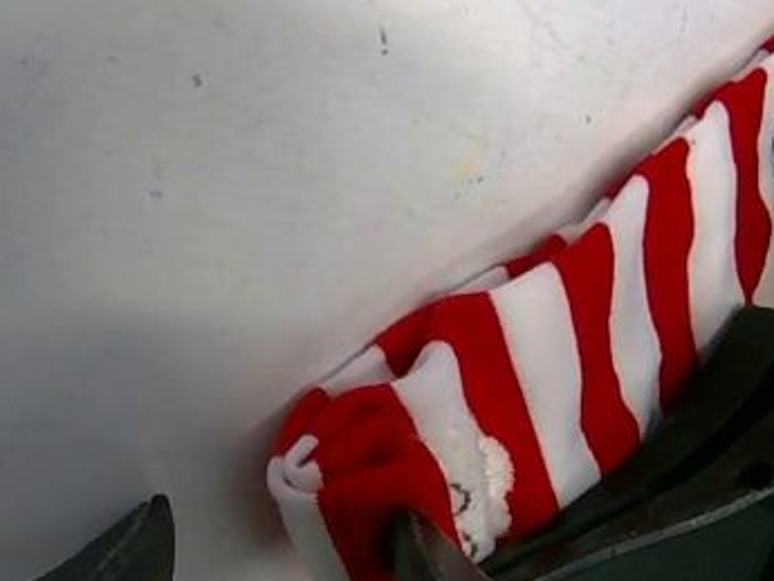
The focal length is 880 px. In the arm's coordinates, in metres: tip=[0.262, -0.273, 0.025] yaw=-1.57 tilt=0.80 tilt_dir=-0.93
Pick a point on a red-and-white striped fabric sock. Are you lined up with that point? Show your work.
Red-and-white striped fabric sock: at (490, 404)
Where the gripper would land if lowered vertically: (228, 488)
Offset right in the picture ≈ 0.058 m
Offset up in the picture ≈ 0.005 m
Picture right, in the arm's axes = (cos(yaw), sin(yaw)) = (cos(-1.57), sin(-1.57)) = (0.001, -1.000)
Picture up, in the arm's axes = (-sin(yaw), cos(yaw)) = (1.000, 0.001)
Move = offset right × picture right + offset up × picture up = 0.058 × (0.001, -1.000) + 0.005 × (1.000, 0.001) = (0.005, -0.058) m
New position = tip + move = (0.262, -0.273) + (0.005, -0.058) = (0.267, -0.331) m
Length of the move = √(0.005² + (-0.058)²) = 0.058 m
Lined up (within 0.02 m)? 0.058 ≥ 0.02, so no
